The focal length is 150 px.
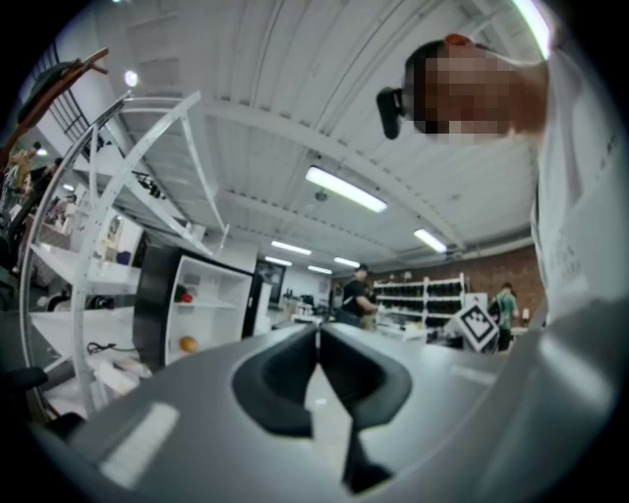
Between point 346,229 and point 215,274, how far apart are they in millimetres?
3296

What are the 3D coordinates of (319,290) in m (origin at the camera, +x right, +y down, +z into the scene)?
(0.156, 1.368, 5.082)

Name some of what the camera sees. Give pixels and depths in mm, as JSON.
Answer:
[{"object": "fridge", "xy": [200, 310], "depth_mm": 616}]

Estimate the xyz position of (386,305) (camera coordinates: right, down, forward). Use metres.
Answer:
(2.251, 1.697, 4.258)

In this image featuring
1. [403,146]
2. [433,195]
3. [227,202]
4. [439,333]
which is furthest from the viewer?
[227,202]

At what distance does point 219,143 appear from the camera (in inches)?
63.64

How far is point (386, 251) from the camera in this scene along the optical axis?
14.099 feet

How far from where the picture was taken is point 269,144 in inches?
65.37

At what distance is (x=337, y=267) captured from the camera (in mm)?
5344

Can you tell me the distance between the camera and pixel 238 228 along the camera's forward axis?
4.409 m

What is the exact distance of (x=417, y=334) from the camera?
1821mm

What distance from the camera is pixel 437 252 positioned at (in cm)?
347.0

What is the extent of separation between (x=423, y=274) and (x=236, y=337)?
473.7 cm

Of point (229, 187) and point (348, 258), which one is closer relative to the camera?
point (229, 187)

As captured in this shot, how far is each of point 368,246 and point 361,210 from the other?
67.53 inches

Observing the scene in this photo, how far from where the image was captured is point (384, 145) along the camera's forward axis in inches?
55.71

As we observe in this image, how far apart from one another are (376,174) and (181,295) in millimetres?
2161

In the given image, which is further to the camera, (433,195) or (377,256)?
(377,256)
